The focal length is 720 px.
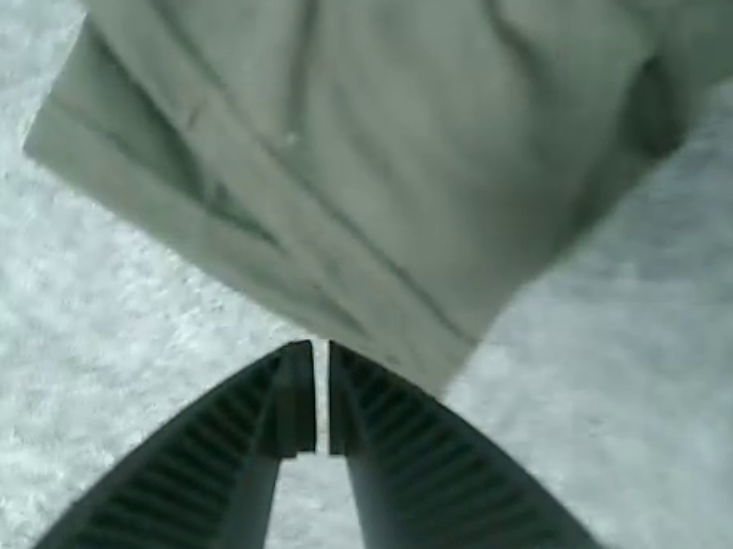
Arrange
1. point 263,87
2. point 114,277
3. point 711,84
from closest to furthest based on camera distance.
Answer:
point 711,84
point 263,87
point 114,277

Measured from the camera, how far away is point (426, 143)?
19.4cm

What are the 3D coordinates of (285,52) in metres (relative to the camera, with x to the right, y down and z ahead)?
(-0.022, -0.061, 0.194)

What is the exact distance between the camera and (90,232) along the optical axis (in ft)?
0.711

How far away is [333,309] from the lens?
0.678ft

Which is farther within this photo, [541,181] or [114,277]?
[114,277]

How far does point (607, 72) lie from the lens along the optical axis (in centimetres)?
18.2

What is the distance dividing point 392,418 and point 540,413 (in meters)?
0.108

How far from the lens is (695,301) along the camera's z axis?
0.651ft

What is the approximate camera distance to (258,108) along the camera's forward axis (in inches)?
7.79

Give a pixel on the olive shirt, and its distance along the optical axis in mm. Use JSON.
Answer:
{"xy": [375, 93], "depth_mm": 194}

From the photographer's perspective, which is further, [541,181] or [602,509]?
[602,509]

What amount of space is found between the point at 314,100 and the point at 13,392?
0.133 metres

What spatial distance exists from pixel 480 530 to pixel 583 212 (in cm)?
12.3

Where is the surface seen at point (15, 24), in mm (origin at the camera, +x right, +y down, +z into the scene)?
(-103, -73, 209)

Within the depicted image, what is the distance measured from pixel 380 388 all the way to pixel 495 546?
0.040m

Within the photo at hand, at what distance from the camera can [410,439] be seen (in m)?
0.107

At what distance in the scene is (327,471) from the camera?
0.721 feet
